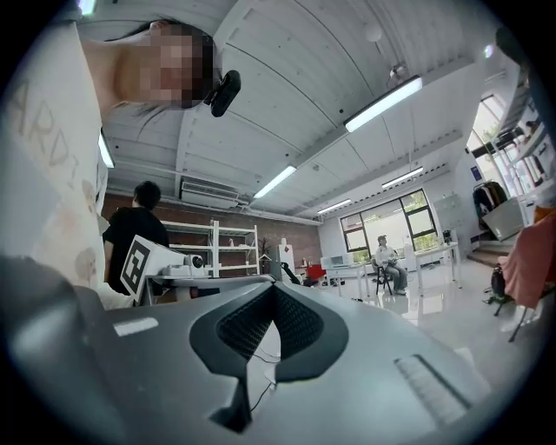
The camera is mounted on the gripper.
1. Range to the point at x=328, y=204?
about 4.67 meters
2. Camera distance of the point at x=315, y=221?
about 5.62 meters
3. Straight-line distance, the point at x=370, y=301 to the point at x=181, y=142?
about 4.22 meters
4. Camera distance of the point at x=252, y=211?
about 3.74 meters
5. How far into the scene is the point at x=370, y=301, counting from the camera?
about 2.01 meters
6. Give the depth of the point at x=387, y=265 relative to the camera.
about 2.18 meters
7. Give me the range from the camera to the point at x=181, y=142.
about 1.45 meters
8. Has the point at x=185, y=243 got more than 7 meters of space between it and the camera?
no
